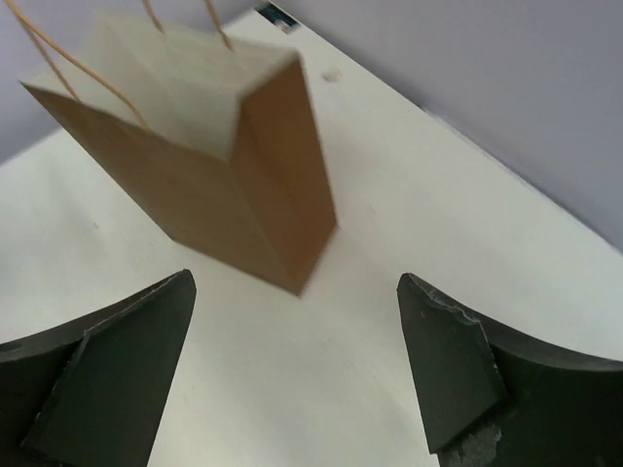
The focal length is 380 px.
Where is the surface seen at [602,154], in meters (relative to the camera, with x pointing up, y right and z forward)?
(0.087, 0.297, 0.386)

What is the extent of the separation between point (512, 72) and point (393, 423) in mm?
399

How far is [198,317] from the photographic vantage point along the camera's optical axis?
0.476 meters

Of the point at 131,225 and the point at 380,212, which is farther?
the point at 131,225

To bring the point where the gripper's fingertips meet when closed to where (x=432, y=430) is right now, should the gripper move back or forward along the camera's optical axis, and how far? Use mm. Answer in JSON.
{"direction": "back", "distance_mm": 39}

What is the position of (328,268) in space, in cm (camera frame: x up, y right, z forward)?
(-3.6, 2.1, 47.6)

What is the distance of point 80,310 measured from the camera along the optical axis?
508mm

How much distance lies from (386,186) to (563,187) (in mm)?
210

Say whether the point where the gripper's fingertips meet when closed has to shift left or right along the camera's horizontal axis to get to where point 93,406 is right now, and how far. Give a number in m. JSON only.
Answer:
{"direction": "left", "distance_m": 0.042}

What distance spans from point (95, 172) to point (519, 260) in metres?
0.637

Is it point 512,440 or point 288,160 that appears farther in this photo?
point 288,160

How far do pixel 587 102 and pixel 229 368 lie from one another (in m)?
0.467

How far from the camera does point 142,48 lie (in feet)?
1.007

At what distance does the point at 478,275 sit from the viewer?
44.1cm

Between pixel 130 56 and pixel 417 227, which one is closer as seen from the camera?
pixel 130 56

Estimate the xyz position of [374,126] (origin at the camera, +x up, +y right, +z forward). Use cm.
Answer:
(16.7, 9.3, 56.6)

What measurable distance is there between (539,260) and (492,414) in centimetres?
42.9

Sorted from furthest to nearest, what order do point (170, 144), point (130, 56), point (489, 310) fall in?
point (489, 310) > point (130, 56) > point (170, 144)

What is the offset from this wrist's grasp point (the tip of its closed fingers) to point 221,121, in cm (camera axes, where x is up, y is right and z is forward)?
(9.3, -5.2, 9.7)

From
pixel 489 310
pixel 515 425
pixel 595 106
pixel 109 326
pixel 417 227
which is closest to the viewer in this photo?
pixel 515 425

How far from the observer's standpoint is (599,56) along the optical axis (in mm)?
334

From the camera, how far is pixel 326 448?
38.7 cm

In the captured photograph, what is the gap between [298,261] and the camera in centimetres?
40.9

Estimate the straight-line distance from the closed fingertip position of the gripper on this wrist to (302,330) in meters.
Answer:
0.311

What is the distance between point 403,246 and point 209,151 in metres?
0.300

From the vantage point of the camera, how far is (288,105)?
28.2 centimetres

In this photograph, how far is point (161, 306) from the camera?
0.388ft
